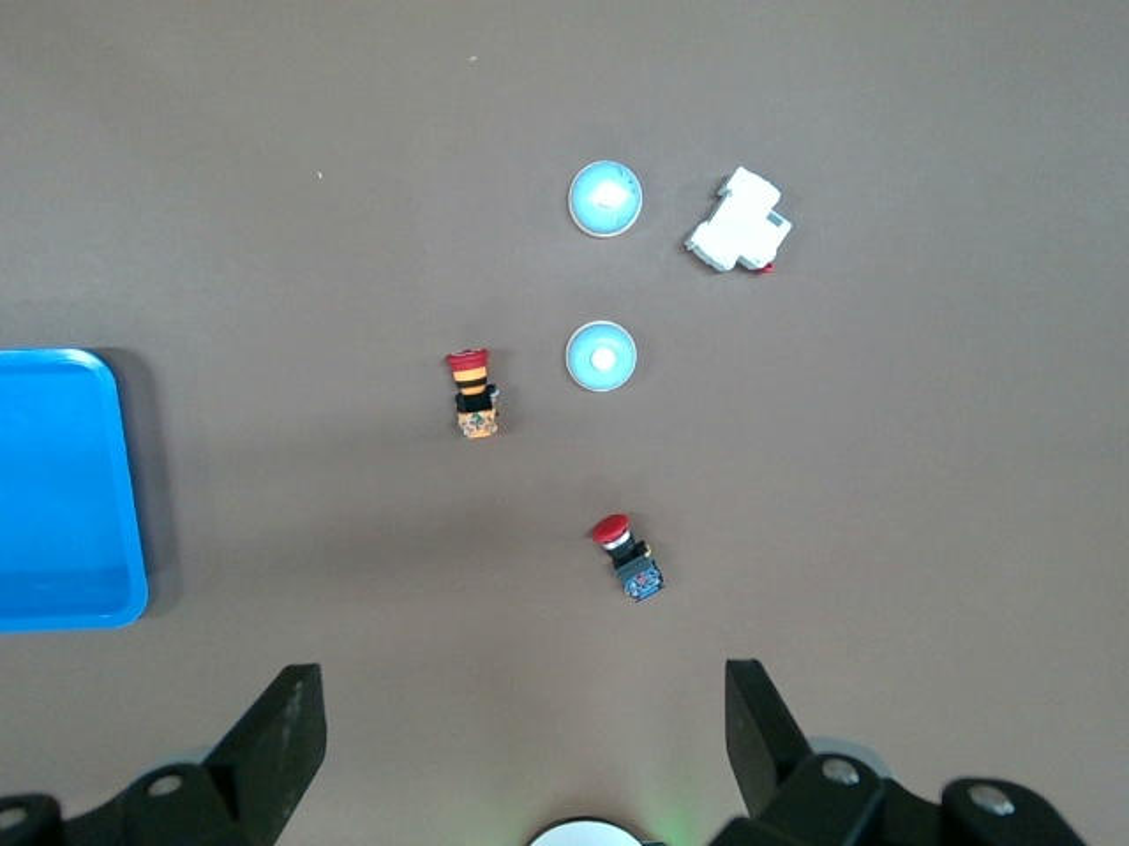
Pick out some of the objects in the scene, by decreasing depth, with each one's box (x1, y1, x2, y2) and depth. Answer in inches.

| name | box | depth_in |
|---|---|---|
| blue plastic tray | [0, 349, 148, 631] | 25.6 |
| toy figure | [591, 515, 665, 603] | 24.9 |
| toy figure | [446, 349, 499, 439] | 23.9 |
| light blue bowl | [566, 321, 637, 391] | 23.5 |
| light blue bowl | [568, 160, 642, 238] | 23.1 |
| white toy car | [684, 167, 792, 273] | 22.8 |

